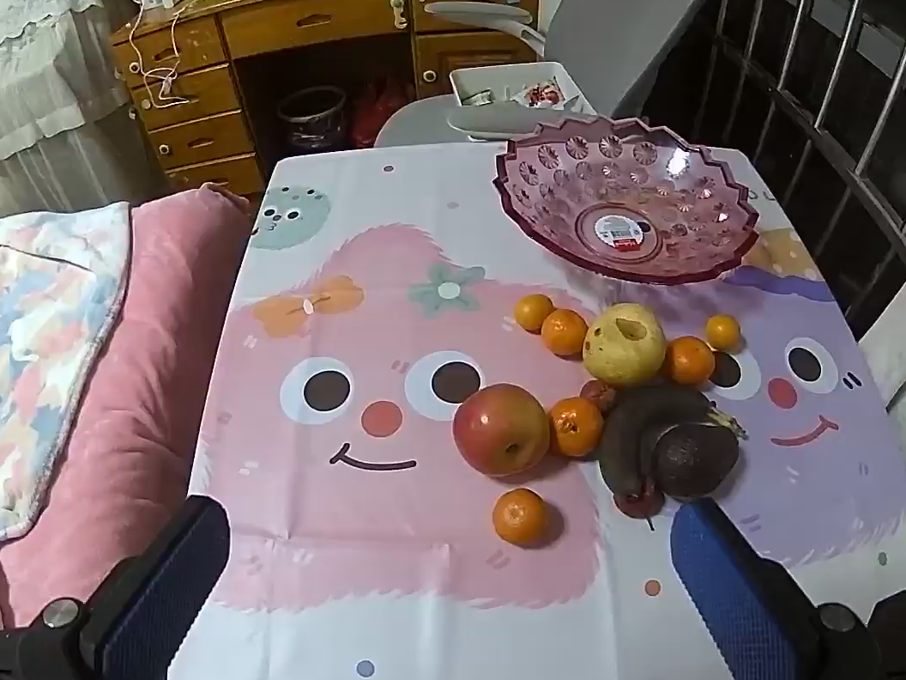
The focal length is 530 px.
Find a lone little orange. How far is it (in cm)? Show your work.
Pixel: (521, 518)
Edge pixels: (496, 534), (549, 504)
Size in the image = √((549 - 496)² + (534 - 504)²) = 61 px
Real size ≈ 4.2 cm
Depth = focal length × real size / size in the image = 530 × 4.2 / 61 = 36.5 cm
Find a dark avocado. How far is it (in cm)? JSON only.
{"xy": [694, 459], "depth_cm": 34.4}
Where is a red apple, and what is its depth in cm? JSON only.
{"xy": [501, 429], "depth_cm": 35.5}
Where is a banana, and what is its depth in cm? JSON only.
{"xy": [645, 432], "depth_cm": 37.5}
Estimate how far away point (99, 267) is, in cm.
73.0
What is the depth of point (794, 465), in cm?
37.6
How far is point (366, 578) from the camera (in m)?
0.35
